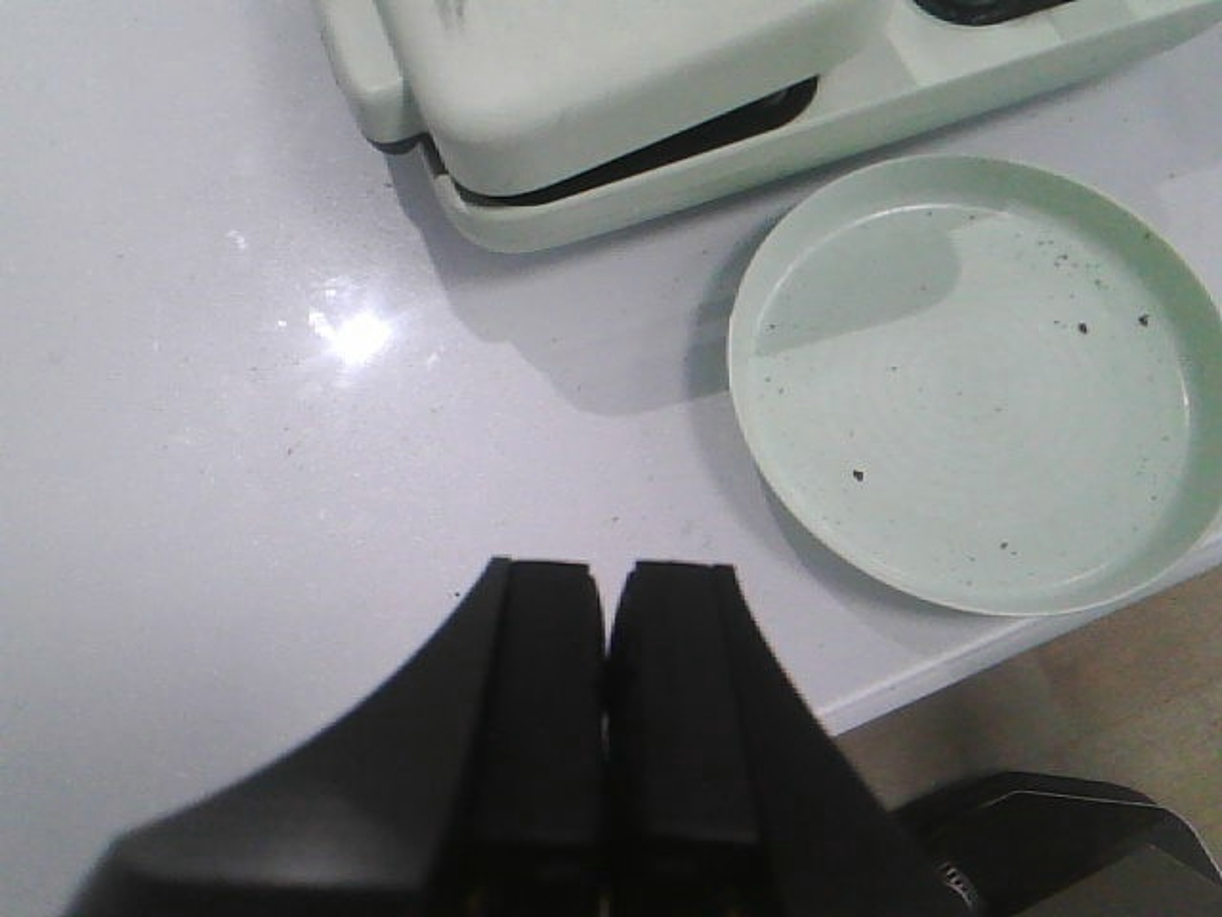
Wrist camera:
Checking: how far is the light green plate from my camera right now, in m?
The depth is 0.358 m.

